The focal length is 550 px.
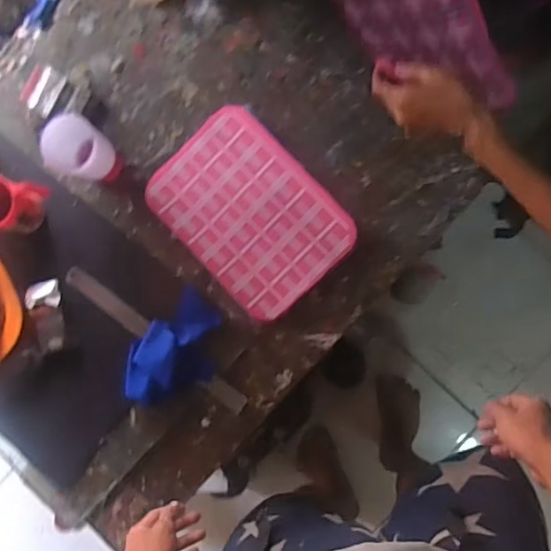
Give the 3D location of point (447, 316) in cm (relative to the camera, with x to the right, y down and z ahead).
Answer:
(45.7, 10.8, 143.4)

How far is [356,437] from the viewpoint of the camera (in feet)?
4.582

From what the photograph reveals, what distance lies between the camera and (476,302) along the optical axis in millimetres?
1422

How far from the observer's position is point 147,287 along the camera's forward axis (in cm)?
83.6

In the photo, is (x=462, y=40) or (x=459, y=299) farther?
(x=459, y=299)

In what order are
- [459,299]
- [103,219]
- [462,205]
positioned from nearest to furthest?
1. [462,205]
2. [103,219]
3. [459,299]

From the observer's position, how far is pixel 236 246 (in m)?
0.800

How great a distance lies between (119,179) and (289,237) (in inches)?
10.94

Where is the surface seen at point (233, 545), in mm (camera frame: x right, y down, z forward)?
(-64, 405, 804)

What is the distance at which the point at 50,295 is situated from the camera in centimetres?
81.8

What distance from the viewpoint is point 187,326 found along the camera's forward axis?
0.799m

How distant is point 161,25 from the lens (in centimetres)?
85.7

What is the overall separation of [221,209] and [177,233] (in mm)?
75

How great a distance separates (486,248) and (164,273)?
0.924m

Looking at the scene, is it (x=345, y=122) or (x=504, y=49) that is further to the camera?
(x=504, y=49)

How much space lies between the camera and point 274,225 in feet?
2.600

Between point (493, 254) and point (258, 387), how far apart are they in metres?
0.879

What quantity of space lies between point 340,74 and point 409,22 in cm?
12.0

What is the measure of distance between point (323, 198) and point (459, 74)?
248 mm

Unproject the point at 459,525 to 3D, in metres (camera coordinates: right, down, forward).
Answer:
(0.205, 0.280, 0.593)

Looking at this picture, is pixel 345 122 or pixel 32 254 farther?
pixel 32 254

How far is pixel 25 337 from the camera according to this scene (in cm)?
82.4

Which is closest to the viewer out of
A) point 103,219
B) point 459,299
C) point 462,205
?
point 462,205
